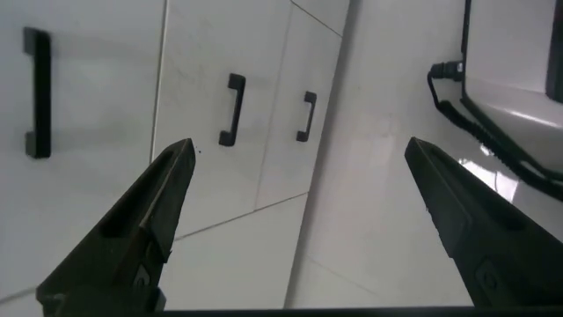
Input: Please report the distance between the lens and the floor located at (353, 219). In cm, please. No need to be exact. Reply in plain English.
Output: Close to 78 cm.
Input: Compute the depth of the spot at (363, 66) in camera coordinates. In cm, please. No need to be exact. Reply in plain English.
Output: Roughly 75 cm.
Input: which one closer to camera, the spot at (343, 62) or the spot at (147, 218)? Reply in plain English.
Output: Pretty sure it's the spot at (147, 218).
